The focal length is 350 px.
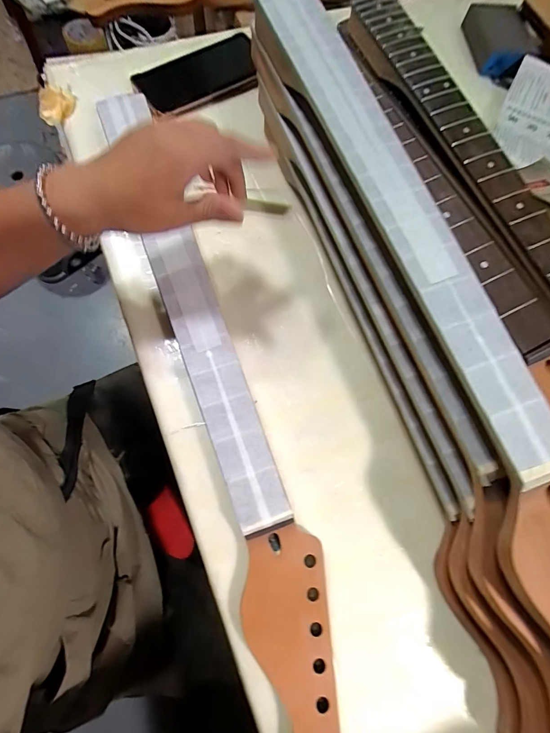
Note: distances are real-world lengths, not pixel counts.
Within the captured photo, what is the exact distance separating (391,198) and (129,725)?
1.24 metres

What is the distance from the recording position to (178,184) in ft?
0.84

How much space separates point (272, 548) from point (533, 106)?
600 millimetres

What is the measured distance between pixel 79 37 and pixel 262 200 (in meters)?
1.02

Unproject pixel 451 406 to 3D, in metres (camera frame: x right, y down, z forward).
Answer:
(0.129, 0.031, 0.255)

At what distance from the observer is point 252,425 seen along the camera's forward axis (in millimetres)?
290

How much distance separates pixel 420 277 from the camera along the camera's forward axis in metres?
0.26

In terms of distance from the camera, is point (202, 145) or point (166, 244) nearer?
point (202, 145)

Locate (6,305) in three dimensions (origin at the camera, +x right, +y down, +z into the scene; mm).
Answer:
(-903, -196, 1164)

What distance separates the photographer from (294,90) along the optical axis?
345 millimetres

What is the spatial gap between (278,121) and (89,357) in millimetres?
992

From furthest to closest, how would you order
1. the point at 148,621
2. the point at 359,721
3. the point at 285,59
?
1. the point at 148,621
2. the point at 285,59
3. the point at 359,721

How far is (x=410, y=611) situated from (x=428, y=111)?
0.50 metres

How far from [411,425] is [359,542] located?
11.2 centimetres

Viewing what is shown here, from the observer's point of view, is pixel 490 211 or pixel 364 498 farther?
pixel 490 211

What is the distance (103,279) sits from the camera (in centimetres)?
123.9

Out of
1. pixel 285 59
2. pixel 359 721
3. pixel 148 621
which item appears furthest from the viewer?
pixel 148 621

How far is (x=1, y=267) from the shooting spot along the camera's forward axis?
30.0cm

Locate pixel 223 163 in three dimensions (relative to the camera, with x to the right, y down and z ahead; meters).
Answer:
(-0.041, -0.156, 0.289)

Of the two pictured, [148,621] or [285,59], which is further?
[148,621]

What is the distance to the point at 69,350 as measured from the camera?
1.14 m

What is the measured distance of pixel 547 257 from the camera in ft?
1.14

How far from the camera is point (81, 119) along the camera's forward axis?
42.2cm
